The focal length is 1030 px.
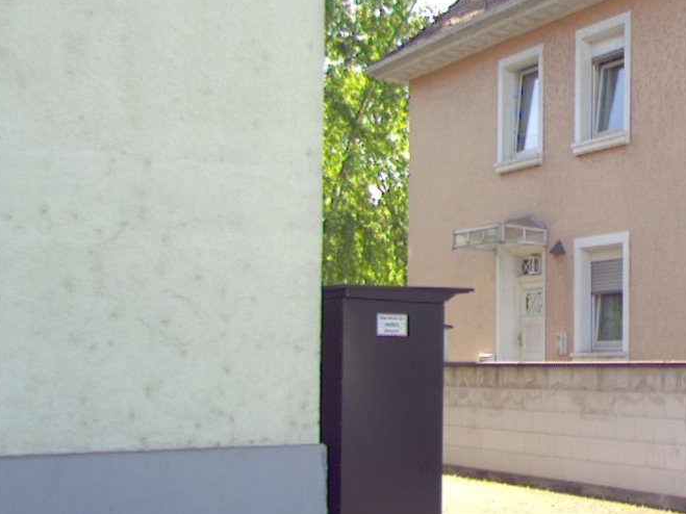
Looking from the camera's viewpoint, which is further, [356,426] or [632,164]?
[632,164]

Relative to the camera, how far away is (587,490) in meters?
10.9

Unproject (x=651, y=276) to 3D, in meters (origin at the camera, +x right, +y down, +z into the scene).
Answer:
(4.56, 0.22, 15.03)

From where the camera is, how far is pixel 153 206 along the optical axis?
7011 mm

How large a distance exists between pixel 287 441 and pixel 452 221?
13.2 meters

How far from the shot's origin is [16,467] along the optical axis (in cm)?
644

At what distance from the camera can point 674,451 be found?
979 centimetres

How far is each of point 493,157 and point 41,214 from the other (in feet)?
42.9

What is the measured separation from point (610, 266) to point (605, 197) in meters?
1.08

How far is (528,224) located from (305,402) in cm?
1045

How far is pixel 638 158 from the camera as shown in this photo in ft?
50.6

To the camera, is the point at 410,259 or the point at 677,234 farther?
the point at 410,259

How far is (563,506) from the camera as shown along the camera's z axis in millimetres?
9846

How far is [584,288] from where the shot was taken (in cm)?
1648

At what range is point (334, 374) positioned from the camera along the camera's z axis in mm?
7736

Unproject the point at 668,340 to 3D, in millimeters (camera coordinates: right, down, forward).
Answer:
(4734, 1129, 14600)

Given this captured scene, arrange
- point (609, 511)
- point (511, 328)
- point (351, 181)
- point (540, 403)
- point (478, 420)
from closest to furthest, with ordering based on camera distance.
point (609, 511)
point (540, 403)
point (478, 420)
point (511, 328)
point (351, 181)

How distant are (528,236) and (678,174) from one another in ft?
10.5

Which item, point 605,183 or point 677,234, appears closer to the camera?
point 677,234

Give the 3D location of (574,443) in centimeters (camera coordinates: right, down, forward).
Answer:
(253, 198, 1119)

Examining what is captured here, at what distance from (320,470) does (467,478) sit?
5.67 meters

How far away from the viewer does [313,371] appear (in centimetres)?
738

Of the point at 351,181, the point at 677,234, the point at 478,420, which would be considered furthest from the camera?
the point at 351,181
